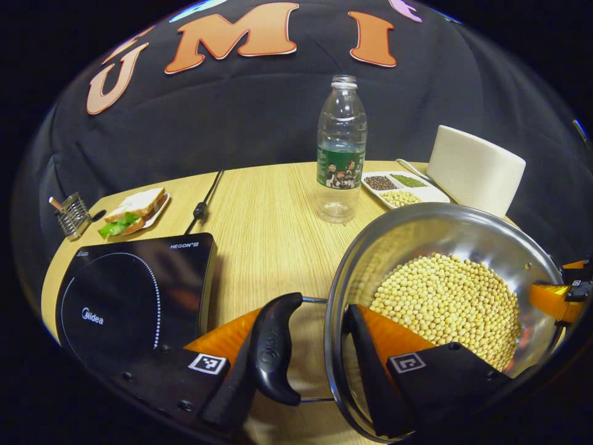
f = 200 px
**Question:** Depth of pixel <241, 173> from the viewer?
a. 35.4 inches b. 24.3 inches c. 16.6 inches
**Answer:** c. 16.6 inches

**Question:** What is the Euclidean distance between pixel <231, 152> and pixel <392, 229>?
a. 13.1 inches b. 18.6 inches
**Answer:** b. 18.6 inches

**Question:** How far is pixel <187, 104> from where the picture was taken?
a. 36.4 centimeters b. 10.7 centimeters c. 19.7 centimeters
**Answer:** a. 36.4 centimeters

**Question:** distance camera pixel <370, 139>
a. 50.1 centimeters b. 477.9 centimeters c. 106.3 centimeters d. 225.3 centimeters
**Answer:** a. 50.1 centimeters

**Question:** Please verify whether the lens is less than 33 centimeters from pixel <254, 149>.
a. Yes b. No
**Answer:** b. No

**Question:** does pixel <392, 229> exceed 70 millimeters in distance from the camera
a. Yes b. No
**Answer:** a. Yes

